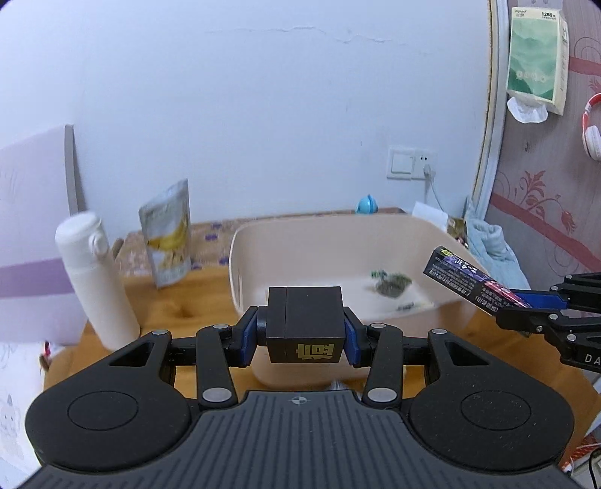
### How far does point <287, 350> lie from the point of view of this shot?
127 millimeters

### How far does point <278, 91> lie from the point of view of this shot?
552 millimeters

### How far does point <468, 147> lie from the point of view of this shot?
762 millimeters

### How far does point <369, 143> lie from the point of view of this shot?
673 millimeters

### How far does point <450, 217> lie from the point of view of this shot?
547 millimeters

